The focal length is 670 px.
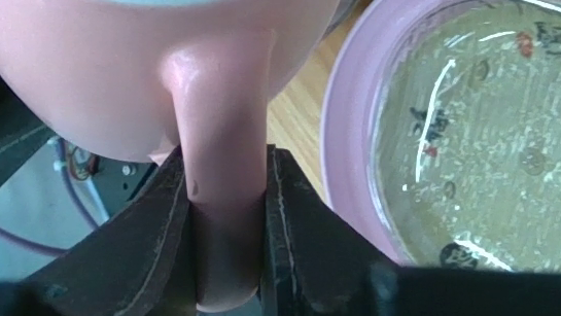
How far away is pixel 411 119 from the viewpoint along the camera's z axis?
1.118 feet

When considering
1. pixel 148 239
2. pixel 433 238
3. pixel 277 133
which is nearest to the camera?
pixel 148 239

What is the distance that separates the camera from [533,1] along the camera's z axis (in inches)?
11.14

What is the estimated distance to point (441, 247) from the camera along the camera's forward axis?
34.7 cm

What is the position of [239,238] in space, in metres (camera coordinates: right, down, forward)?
(-0.007, 0.014, 0.116)

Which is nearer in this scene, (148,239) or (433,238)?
(148,239)

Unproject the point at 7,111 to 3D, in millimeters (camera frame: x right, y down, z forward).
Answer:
(-105, -18, 248)

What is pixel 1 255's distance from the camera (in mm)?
792

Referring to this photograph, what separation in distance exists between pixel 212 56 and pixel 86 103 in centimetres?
2.7

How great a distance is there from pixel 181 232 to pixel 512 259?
0.852 feet

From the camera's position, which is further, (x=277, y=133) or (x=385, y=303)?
(x=277, y=133)

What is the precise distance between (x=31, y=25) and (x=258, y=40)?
33mm

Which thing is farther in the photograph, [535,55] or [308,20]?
[535,55]

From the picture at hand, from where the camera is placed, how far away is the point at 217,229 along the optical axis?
115 millimetres

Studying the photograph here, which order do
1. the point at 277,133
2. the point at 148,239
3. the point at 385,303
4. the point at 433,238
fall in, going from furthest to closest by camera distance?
the point at 277,133, the point at 433,238, the point at 148,239, the point at 385,303

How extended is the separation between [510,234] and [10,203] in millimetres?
599

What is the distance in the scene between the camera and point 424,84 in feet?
1.085

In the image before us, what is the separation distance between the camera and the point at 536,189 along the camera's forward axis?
12.22 inches

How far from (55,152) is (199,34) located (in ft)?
1.981

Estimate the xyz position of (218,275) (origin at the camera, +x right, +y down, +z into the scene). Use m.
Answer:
(-0.011, 0.020, 0.120)

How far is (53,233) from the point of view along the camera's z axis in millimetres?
683

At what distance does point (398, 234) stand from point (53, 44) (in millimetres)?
280

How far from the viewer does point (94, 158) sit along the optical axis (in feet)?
1.900
